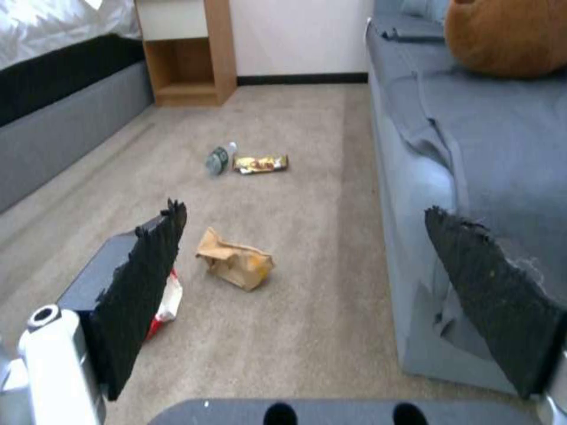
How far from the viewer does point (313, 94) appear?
1.65 m

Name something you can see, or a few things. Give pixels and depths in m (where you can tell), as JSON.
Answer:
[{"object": "paper bag", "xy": [234, 264], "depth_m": 0.663}, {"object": "red packet", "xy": [168, 302]}]

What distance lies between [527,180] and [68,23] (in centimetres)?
149.9

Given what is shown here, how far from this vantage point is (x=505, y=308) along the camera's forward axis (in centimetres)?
8.3

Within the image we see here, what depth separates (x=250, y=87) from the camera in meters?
1.84

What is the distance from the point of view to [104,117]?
1366mm

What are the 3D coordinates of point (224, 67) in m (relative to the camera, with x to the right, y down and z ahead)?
(-0.350, -0.639, 1.660)

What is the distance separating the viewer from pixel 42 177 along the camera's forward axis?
108.6 cm

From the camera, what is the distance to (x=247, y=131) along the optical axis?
4.397ft

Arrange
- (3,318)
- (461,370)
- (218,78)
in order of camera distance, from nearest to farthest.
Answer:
(461,370), (3,318), (218,78)

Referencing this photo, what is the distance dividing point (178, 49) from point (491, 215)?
1.93 metres

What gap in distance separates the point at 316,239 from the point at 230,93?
3.969ft

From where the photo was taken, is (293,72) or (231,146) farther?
(293,72)

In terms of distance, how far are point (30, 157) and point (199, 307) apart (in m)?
0.89

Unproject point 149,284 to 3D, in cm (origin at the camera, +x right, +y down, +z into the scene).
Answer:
(-4.4, 1.7, 9.3)

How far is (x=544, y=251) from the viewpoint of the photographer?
0.30 metres

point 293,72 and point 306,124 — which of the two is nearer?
point 306,124

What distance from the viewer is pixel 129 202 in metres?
0.98
